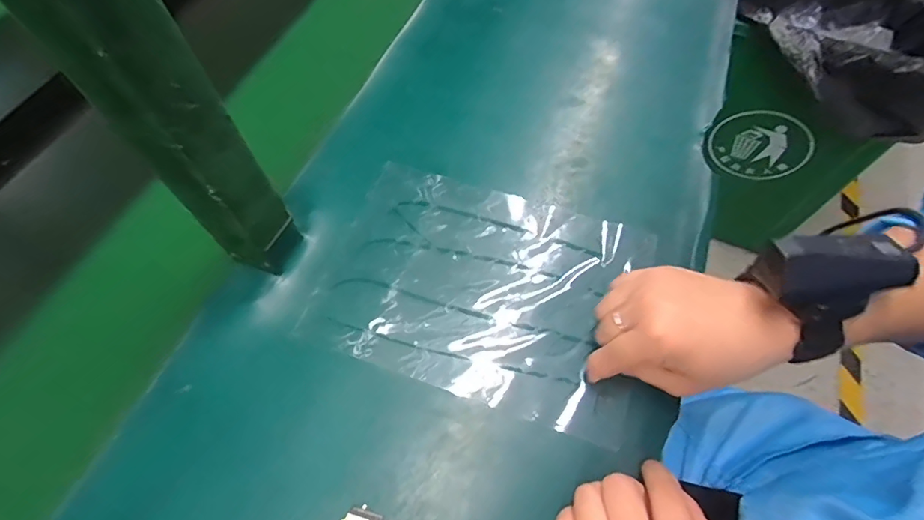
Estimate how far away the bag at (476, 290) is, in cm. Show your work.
Opposite edges: (322, 275), (641, 387)
Real size ≈ 26.7 cm
Size in the image = √((641 − 322)² + (387 − 275)²) = 338 px
Focal length ≈ 480 px
Depth = focal length × real size ÷ size in the image = 480 × 26.7 ÷ 338 = 37.9 cm
